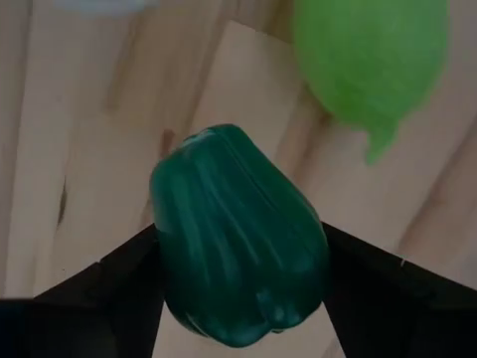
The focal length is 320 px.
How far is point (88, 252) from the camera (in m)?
0.162
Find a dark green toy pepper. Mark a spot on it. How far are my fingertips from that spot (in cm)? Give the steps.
Where the fingertips would meet: at (239, 238), depth ≈ 11.0 cm
Dark green toy pepper: at (238, 249), depth ≈ 7.0 cm
Ahead = object depth - fingertip depth = 7.0 - 11.0 = -4.0 cm
Right of the fingertips ≈ -0.4 cm
Down from the fingertips ≈ -0.5 cm
Straight-line distance = sqrt(ahead^2 + right^2 + down^2) = sqrt((-4.0)^2 + (-0.4)^2 + (-0.5)^2) = 4.1 cm
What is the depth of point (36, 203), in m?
0.148
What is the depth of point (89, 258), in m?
0.163
